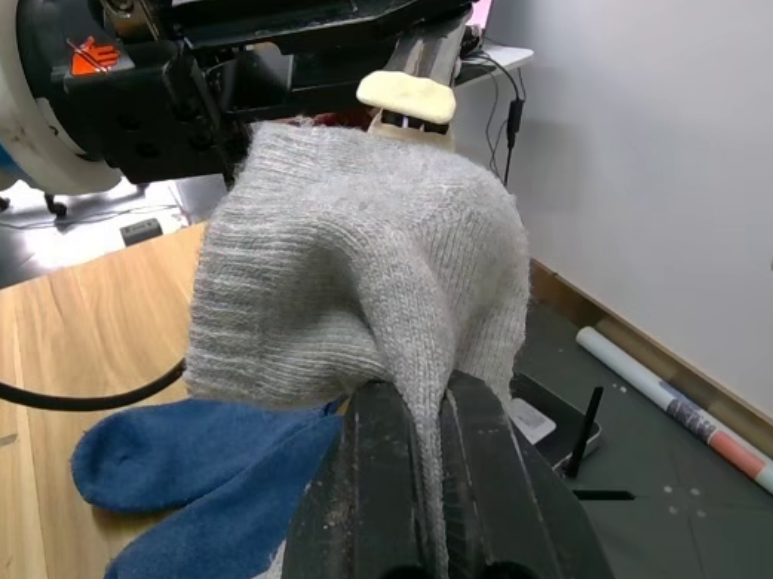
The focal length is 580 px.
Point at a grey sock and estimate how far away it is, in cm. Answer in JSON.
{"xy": [362, 257], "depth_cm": 9.3}
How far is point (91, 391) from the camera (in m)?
0.45
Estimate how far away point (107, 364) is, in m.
0.47
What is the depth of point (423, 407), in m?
0.08
